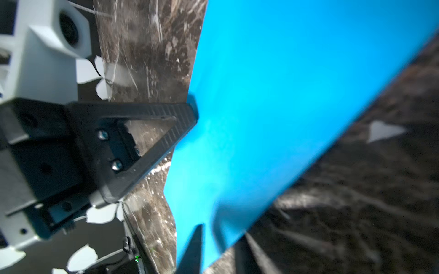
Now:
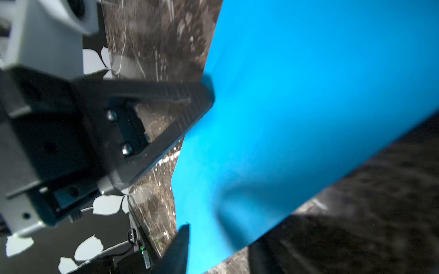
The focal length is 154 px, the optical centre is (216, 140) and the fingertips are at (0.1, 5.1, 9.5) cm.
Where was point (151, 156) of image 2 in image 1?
[139, 171]
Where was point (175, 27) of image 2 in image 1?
[163, 48]
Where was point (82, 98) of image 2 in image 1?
[75, 121]
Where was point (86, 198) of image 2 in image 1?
[78, 212]
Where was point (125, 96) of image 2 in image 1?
[115, 117]
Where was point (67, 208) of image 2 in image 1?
[60, 222]
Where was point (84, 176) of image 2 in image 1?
[76, 191]
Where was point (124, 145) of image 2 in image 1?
[114, 162]
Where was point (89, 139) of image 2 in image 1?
[81, 158]
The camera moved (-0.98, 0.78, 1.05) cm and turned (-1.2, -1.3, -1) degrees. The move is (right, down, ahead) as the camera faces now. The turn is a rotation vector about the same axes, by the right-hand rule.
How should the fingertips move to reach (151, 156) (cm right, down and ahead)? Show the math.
In image 1: (139, 171)
Lens distortion: small
Without the rotation = (139, 171) rotated by (1.2, 1.3, 1) degrees = (143, 166)
Shift in y = 166 - 156 = 10 px
Pixels from centre = 166 - 140 = 26 px
Depth = (focal length × move down - pixels from centre × move ahead) / shift = (154 × 0.78 - 26 × 1.05) / 10 = (120.12 - 27.3) / 10 = 92.82 / 10 = 9.3 cm
Right of the camera = (x - centre x) × depth / focal length = (151 - 216) × 9.3 / 154 = -3.9 cm
Down from the camera = (y - centre y) × depth / focal length = (156 - 140) × 9.3 / 154 = 1.0 cm
Offset = (right, down, depth) - fingertips = (-3.9, 1.0, 9.3) - (0.1, 5.1, 9.5) = (-4.0, -4.1, -0.2) cm
Would closing now pinch that exact spot? no
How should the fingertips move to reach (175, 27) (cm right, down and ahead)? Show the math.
In image 1: (163, 48)
Lens distortion: small
Without the rotation = (163, 48) rotated by (1.2, 1.3, 1) degrees = (168, 43)
Shift in y = 43 - 27 = 16 px
Pixels from centre = 43 - 140 = -97 px
Depth = (focal length × move down - pixels from centre × move ahead) / shift = (154 × 0.78 - (-97) × 1.05) / 16 = (120.12 - (-101.85)) / 16 = 221.97 / 16 = 13.9 cm
Right of the camera ≈ -3.7 cm
Down from the camera ≈ -9.5 cm
Offset = (right, down, depth) - fingertips = (-3.7, -9.5, 13.9) - (0.1, 5.1, 9.5) = (-3.8, -14.6, 4.4) cm
Would closing now pinch that exact spot? no
